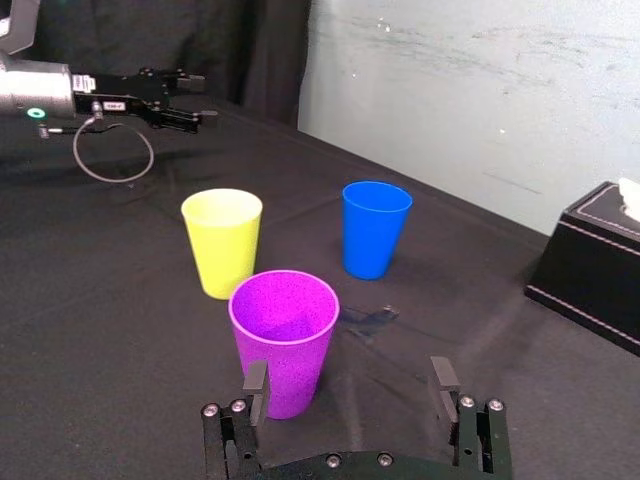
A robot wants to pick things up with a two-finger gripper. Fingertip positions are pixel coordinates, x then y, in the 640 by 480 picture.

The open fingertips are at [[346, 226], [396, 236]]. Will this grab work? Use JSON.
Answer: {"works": false, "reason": "too_narrow"}

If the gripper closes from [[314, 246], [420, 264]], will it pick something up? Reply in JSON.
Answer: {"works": false, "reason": "misses"}

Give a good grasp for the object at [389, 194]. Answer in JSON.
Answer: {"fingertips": [[329, 216], [417, 231]]}

